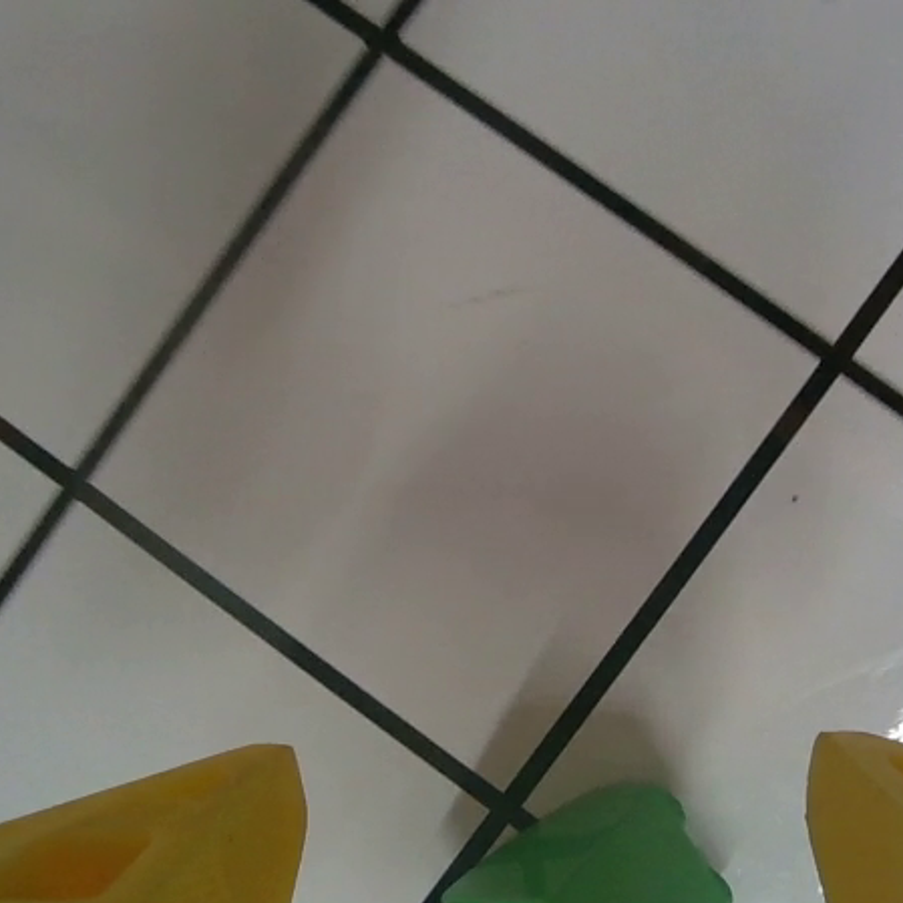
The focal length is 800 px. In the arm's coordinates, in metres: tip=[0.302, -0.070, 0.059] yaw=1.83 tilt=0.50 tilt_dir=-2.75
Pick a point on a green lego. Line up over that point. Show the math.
Green lego: at (596, 889)
Spot straight below the gripper: (570, 692)
Gap right in the picture ≈ 0.004 m
Gap up in the picture ≈ -0.024 m
Picture right, in the arm's axes = (cos(yaw), sin(yaw)) = (cos(1.83), sin(1.83)) = (-0.256, 0.967)
Picture up, in the arm's axes = (-sin(yaw), cos(yaw)) = (-0.967, -0.256)
Move = gap right × picture right + gap up × picture up = 0.004 × (-0.256, 0.967) + (-0.024) × (-0.967, -0.256) = (0.022, 0.010) m
New position = tip + move = (0.302, -0.070) + (0.022, 0.010) = (0.324, -0.060) m
Distance to move = √(0.022² + 0.010²) = 0.024 m
Lined up already (within 0.02 m)? 0.024 ≥ 0.02, so no
